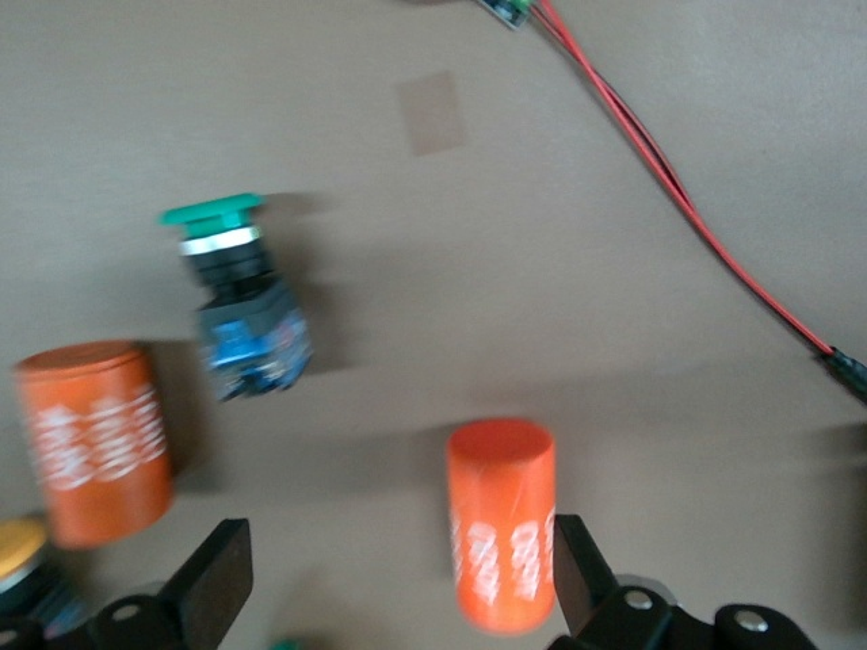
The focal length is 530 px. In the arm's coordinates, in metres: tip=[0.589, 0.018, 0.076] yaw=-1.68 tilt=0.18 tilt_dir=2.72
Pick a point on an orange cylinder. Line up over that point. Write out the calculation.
Orange cylinder: pixel (88, 396)
Where the gripper would land: (425, 416)
Error right in the image ≈ -0.134 m
Error up in the image ≈ 0.026 m
Image right, in the arm's axes = (cos(yaw), sin(yaw)) = (cos(-1.68), sin(-1.68)) = (-0.109, -0.994)
Image up, in the arm's axes = (-sin(yaw), cos(yaw)) = (0.994, -0.109)
Move = error right × image right + error up × image up = -0.134 × (-0.109, -0.994) + 0.026 × (0.994, -0.109) = (0.040, 0.130) m
New position = tip + move = (0.589, 0.018) + (0.040, 0.130) = (0.629, 0.148) m
Length of the move = √(0.040² + 0.130²) = 0.136 m
Lined up already (within 0.02 m)? 0.136 ≥ 0.02, so no
